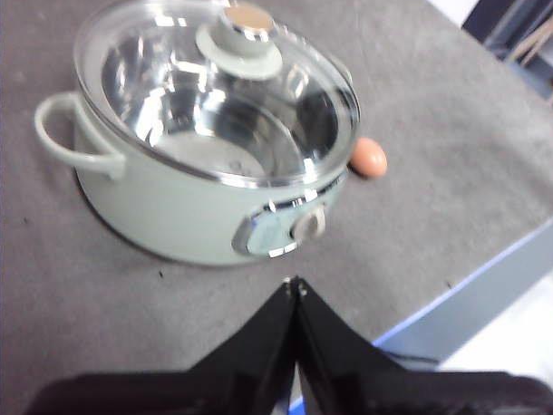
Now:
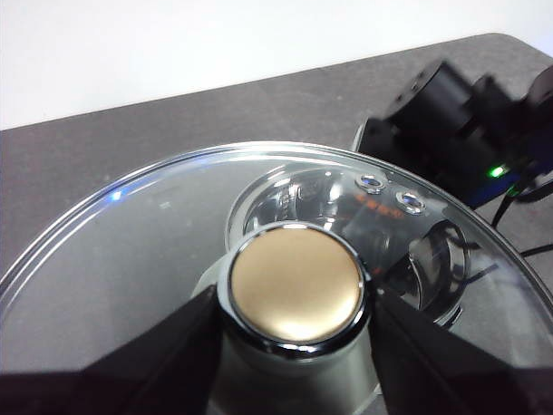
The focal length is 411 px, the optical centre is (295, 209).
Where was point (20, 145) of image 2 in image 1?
out of view
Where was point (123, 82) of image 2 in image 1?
out of view
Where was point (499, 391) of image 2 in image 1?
on the gripper
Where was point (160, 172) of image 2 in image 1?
out of view
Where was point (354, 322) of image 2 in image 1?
moved
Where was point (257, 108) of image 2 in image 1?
out of view
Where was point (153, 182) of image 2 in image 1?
out of view
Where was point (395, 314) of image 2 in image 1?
on the gripper
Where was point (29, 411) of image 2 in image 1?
on the gripper
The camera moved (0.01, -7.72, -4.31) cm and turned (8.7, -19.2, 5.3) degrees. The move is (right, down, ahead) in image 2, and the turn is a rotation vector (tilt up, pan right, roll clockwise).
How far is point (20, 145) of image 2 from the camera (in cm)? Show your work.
Match in image 1: out of view, so can't triangulate
Depth ≈ 70.3 cm
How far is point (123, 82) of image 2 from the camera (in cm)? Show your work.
Match in image 1: out of view, so can't triangulate
Depth ≈ 73.5 cm
